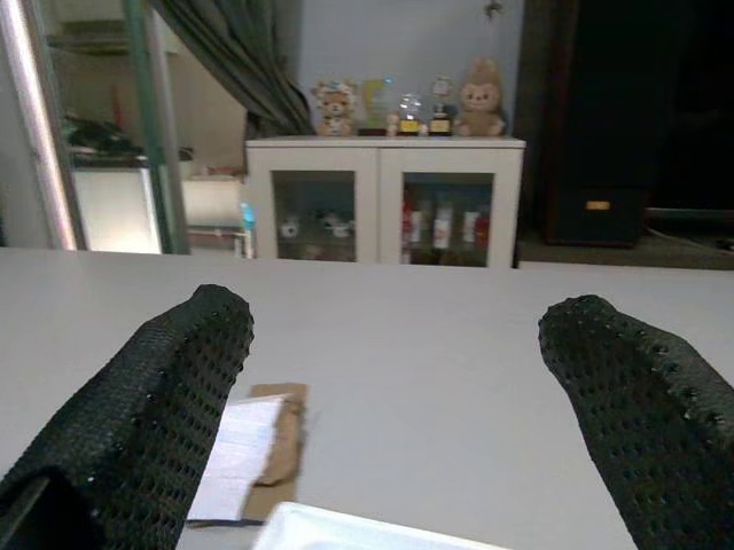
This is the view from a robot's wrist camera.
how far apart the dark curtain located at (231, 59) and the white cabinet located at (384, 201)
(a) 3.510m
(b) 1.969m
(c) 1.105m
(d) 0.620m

(d) 0.620m

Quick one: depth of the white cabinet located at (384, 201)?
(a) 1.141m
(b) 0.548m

(a) 1.141m

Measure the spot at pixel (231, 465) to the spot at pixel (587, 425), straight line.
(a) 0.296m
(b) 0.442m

(a) 0.296m

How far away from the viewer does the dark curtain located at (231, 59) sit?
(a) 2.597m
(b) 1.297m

(b) 1.297m

